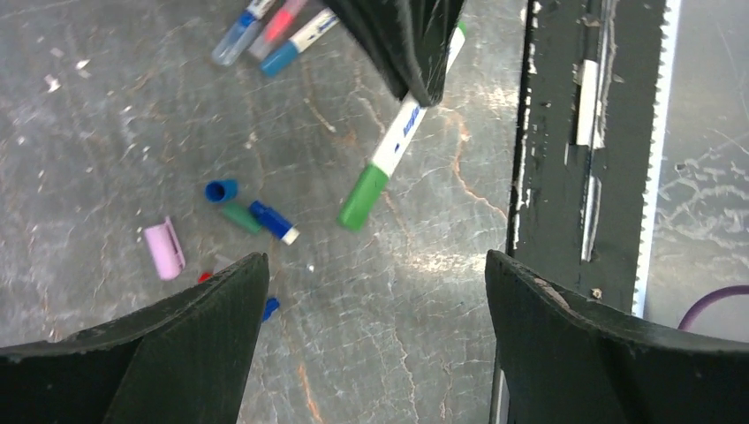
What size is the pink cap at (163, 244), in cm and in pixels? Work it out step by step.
Actual size ≈ 4.0 cm
Edges: (156, 225), (175, 277)
Size in the image = √((175 − 156)² + (277 − 225)²) = 55 px
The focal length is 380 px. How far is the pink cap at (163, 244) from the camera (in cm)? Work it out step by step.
Depth = focal length × actual size ÷ size in the image = 380 × 4.0 ÷ 55 = 27.6 cm
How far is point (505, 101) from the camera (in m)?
0.310
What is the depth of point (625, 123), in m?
0.320
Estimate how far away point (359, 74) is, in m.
0.294
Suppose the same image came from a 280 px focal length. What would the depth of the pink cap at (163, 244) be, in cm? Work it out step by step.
Depth = focal length × actual size ÷ size in the image = 280 × 4.0 ÷ 55 = 20.4 cm
